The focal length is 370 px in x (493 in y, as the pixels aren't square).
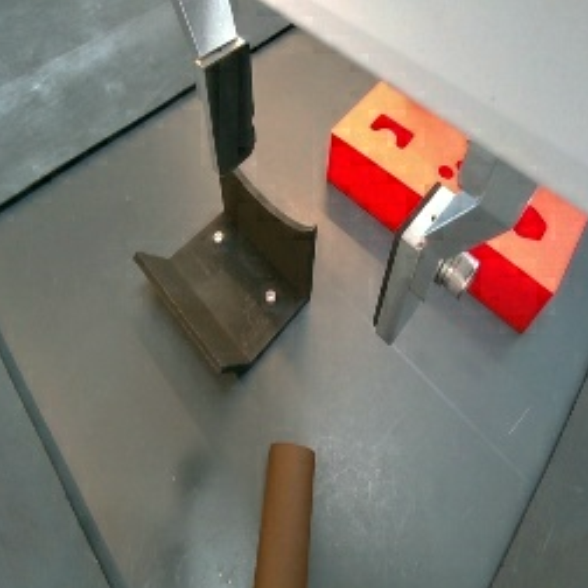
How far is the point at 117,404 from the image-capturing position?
11.64 inches

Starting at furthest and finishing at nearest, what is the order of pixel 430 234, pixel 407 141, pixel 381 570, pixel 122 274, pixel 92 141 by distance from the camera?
pixel 92 141, pixel 407 141, pixel 122 274, pixel 381 570, pixel 430 234

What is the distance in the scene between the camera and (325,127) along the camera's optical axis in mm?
457

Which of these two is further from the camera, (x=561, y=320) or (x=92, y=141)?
(x=92, y=141)

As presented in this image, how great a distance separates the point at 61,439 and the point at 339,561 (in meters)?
0.224

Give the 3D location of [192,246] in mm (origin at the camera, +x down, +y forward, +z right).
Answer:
(-36, 361, -101)

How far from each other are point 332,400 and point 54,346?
0.247 m

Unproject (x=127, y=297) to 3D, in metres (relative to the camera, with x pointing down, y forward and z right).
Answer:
(0.002, 0.341, -0.158)

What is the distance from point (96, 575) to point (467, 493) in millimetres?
263

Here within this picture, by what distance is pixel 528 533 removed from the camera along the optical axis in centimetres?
25.1

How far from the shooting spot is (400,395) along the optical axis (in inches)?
12.01

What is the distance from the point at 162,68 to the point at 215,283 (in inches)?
10.12

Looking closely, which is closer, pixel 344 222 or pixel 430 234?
pixel 430 234

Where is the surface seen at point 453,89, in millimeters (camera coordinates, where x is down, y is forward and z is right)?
(-28, 67, 29)

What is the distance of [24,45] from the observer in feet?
1.276

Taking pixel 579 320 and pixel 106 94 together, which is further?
pixel 106 94

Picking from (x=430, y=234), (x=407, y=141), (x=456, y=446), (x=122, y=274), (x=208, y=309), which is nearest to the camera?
(x=430, y=234)

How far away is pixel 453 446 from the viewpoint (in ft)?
0.944

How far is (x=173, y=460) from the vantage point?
0.277 metres

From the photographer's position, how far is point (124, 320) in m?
0.330

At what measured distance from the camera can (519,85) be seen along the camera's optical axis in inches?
2.38

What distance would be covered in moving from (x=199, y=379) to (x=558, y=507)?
10.79 inches

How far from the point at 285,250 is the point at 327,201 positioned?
0.101m
